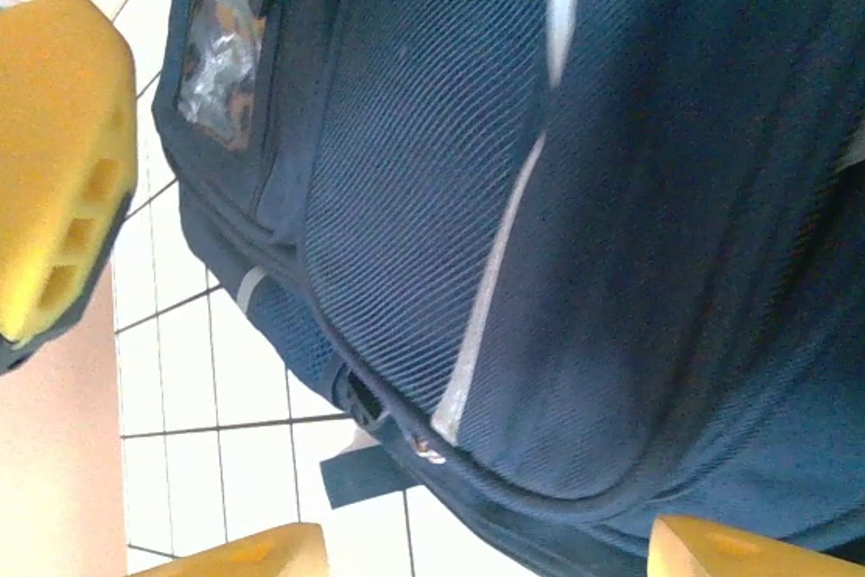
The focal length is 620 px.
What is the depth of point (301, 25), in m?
0.229
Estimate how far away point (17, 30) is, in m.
0.107
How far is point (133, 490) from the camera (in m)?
0.559
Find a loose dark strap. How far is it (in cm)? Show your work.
Pixel: (363, 476)
Edges: (361, 449), (374, 497)
Apparent size = √((374 − 361)² + (497 − 449)²) = 50 px
True size ≈ 2.5 cm
Depth = focal length × true size / apparent size = 620 × 2.5 / 50 = 31.0 cm
